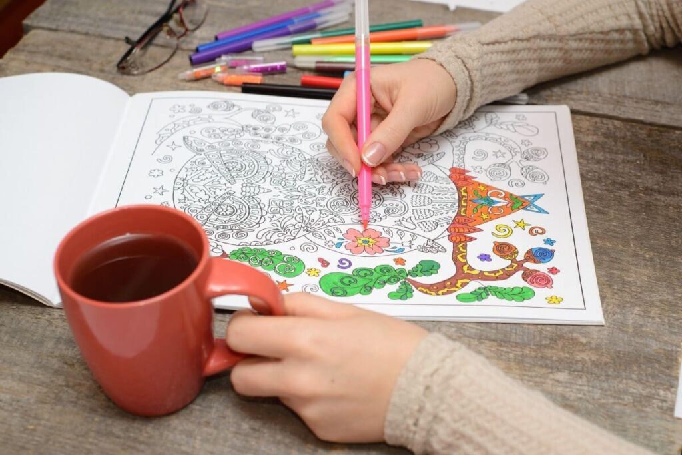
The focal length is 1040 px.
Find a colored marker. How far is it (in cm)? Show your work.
Location: (403, 34)
Edges: (312, 42), (479, 26)
Span in pixels = √((479 − 312)² + (42 − 26)²) = 168 px
True span ≈ 12.4 cm
Depth = focal length × true span ÷ span in pixels = 1040 × 12.4 ÷ 168 = 76.8 cm
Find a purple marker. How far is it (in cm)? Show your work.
Location: (268, 34)
Edges: (190, 60), (346, 13)
Span in pixels = √((346 − 190)² + (60 − 13)²) = 163 px
True span ≈ 12.0 cm
Depth = focal length × true span ÷ span in pixels = 1040 × 12.0 ÷ 163 = 76.6 cm
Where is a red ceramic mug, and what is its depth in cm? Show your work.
Location: (159, 324)
Edges: (124, 207), (181, 406)
Span in pixels = √((181 − 124)² + (406 − 207)²) = 207 px
True span ≈ 10.2 cm
Depth = focal length × true span ÷ span in pixels = 1040 × 10.2 ÷ 207 = 51.2 cm
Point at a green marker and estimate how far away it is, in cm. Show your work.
Location: (324, 34)
Edges: (251, 46), (421, 22)
Span in pixels = √((421 − 251)² + (46 − 22)²) = 172 px
True span ≈ 12.7 cm
Depth = focal length × true span ÷ span in pixels = 1040 × 12.7 ÷ 172 = 76.8 cm
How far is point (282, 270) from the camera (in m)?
0.60
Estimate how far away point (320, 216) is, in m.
0.63
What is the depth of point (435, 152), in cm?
68.2
